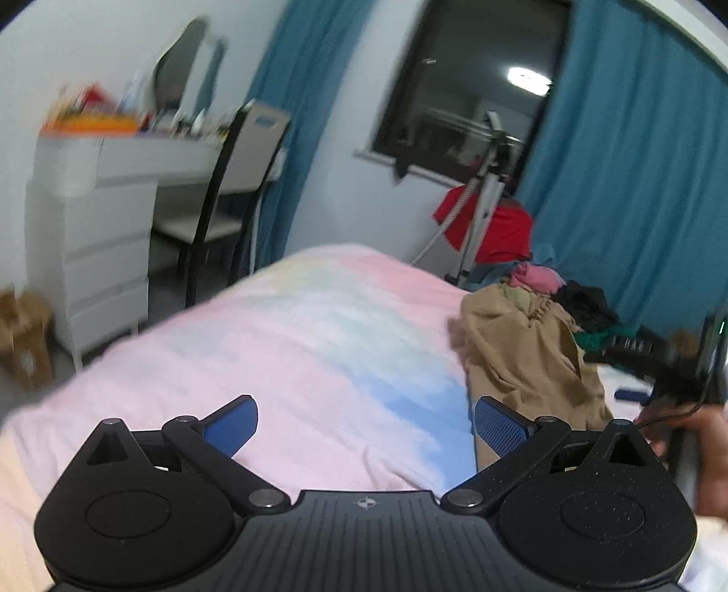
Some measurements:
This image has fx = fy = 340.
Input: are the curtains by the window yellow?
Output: No, they're blue.
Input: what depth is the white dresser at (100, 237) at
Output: Around 27.0 inches.
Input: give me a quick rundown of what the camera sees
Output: A bedroom with a pastel tie-dye bedspread in the middle and a pile of clothes at its far right side. A white dressing table with a mirror and a chair stands on the left, and blue curtains hang either side of a dark window. Black gripper jaws with blue pads fill the bottom, and a hand is holding a black device at the right edge.
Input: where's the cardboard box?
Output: The cardboard box is on the floor next to the white drawers, at the left edge.
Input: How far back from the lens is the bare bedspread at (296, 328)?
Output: The bare bedspread at (296, 328) sits about 13.4 inches away.
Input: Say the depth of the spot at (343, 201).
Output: About 66.0 inches from the camera.
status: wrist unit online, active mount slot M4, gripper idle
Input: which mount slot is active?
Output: The active mount slot is M4.
